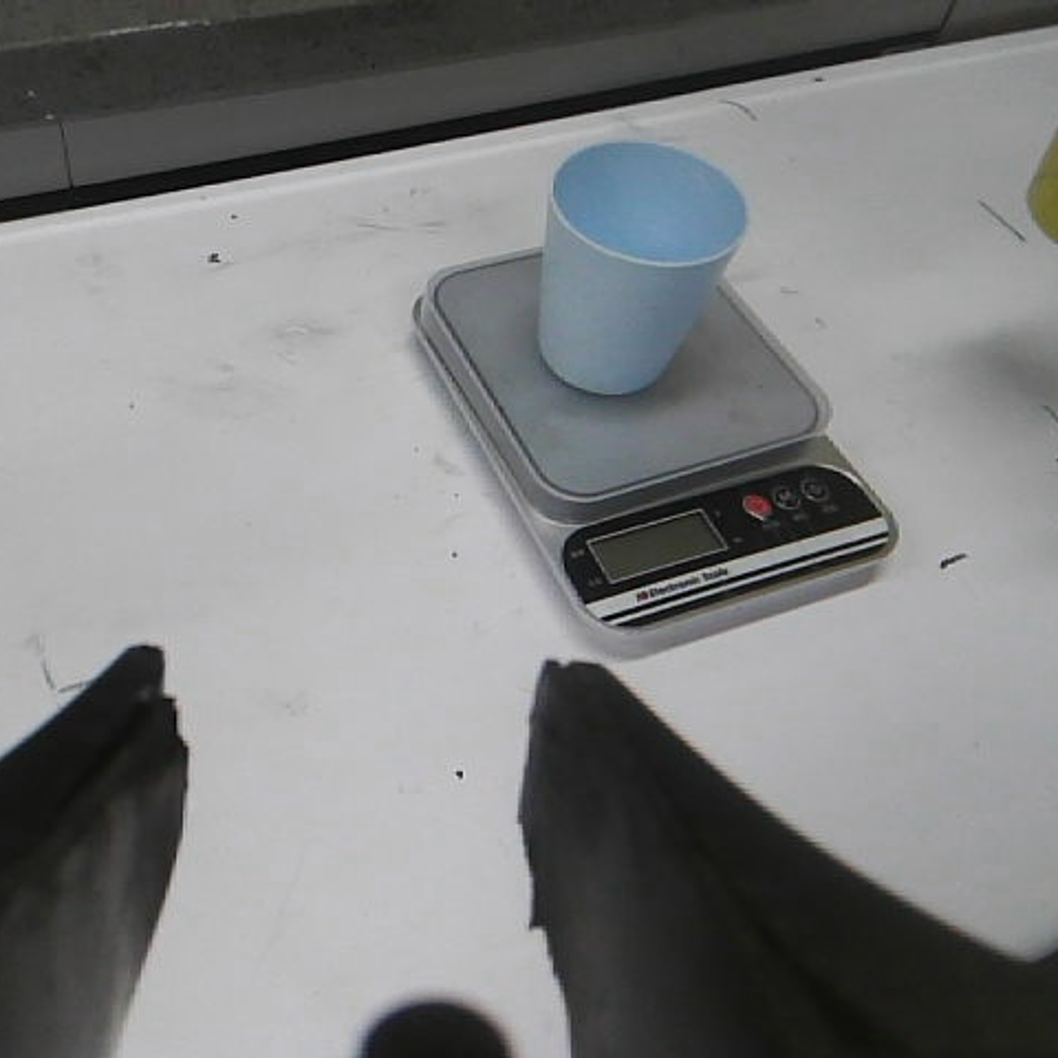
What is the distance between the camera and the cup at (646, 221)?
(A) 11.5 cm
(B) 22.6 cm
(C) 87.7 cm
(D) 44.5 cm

(D)

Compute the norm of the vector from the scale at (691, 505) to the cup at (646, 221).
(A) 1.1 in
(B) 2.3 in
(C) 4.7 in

(C)

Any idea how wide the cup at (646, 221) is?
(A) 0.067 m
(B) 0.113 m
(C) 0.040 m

(A)

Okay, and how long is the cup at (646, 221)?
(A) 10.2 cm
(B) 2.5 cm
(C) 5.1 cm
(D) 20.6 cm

(A)

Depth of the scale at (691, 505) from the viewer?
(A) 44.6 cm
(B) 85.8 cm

(A)

